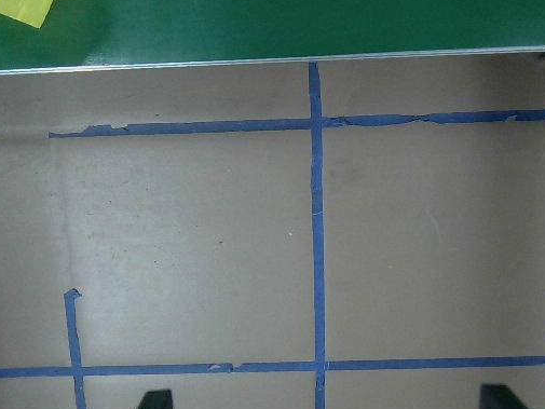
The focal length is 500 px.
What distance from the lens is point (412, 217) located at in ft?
1.56

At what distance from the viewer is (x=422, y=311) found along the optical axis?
0.49 meters

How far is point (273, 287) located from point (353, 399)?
0.474 feet

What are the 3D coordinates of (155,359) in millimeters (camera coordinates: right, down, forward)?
(-119, 158, 509)

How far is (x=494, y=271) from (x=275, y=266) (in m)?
0.21

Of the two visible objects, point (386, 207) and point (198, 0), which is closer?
point (198, 0)

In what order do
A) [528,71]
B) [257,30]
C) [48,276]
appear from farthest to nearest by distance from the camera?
[48,276]
[528,71]
[257,30]

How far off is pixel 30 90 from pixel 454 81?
1.290ft

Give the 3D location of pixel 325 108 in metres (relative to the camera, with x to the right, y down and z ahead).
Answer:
(0.049, -0.089, 0.465)

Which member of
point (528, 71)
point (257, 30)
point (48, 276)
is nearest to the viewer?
point (257, 30)

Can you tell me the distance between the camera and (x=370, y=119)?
0.46 meters

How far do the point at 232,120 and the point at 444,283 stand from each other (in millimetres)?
259

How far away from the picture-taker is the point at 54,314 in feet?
1.66

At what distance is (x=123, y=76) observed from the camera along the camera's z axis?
46.9 cm

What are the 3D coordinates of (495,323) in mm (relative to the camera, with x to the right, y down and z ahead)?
(222, 118, 487)

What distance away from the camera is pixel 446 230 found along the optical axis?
476mm

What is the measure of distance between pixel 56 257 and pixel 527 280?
463mm

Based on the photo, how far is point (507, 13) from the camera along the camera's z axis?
1.226 feet

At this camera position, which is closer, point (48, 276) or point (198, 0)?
point (198, 0)

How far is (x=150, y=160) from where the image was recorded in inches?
18.88

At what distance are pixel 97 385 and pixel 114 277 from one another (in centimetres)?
11.8

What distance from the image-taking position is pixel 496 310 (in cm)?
48.5
